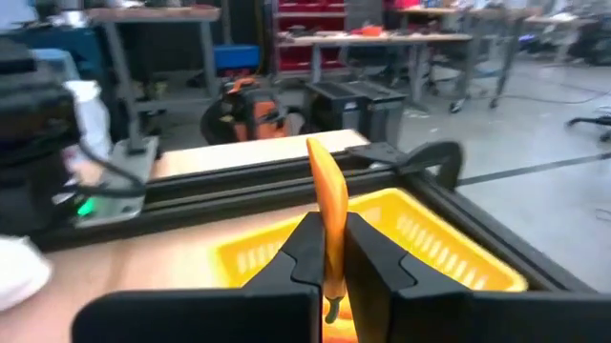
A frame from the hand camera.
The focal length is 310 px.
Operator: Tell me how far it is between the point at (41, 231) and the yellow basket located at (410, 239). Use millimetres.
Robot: 305mm.
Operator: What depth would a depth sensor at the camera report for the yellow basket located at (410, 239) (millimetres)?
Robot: 240mm.
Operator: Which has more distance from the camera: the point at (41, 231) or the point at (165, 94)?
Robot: The point at (165, 94).
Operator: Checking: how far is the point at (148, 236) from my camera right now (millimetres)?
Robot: 288mm.
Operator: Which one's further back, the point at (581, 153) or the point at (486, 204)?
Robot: The point at (581, 153).
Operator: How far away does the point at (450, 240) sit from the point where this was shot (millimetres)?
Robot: 209mm.
